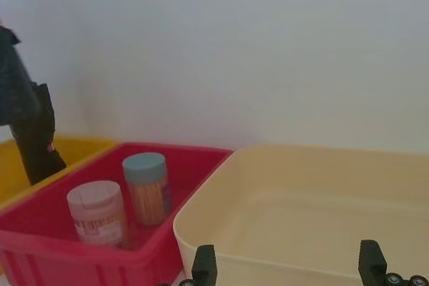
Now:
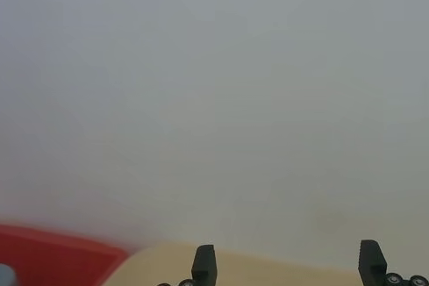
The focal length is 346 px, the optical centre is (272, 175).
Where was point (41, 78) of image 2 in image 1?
[190, 33]
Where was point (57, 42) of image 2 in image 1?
[205, 5]
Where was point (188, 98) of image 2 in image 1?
[295, 37]
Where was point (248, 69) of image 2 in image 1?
[341, 10]
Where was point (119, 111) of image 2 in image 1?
[243, 53]
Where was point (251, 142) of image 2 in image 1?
[341, 68]
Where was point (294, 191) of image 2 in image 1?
[373, 106]
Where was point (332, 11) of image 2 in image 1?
out of view
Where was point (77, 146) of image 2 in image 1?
[208, 84]
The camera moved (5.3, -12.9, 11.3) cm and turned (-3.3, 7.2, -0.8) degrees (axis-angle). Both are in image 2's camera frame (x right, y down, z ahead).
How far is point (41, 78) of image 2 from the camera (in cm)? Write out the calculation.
Same point in image 1: (190, 33)
Lens distortion: small
Corrected for the turn = (190, 33) rotated by (3.3, -7.2, 0.8) degrees = (142, 1)
Parallax in x = 142 - 41 = 101 px
Pixels from centre = 142 - 272 = -130 px
Depth = (focal length * move right - pixels from centre * move ahead) / parallax = (346 * 5.3 - (-130) * 11.3) / 101 = (1833.8 - (-1469)) / 101 = 3302.8 / 101 = 32.7 cm
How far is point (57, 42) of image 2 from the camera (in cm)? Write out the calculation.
Same point in image 1: (205, 5)
Lens distortion: small
Corrected for the turn = (205, 5) rotated by (3.3, -7.2, 0.8) degrees = (158, -28)
Parallax in x = 158 - 57 = 101 px
Pixels from centre = 158 - 272 = -114 px
Depth = (focal length * move right - pixels from centre * move ahead) / parallax = (346 * 5.3 - (-114) * 11.3) / 101 = (1833.8 - (-1288.2)) / 101 = 3122 / 101 = 30.9 cm
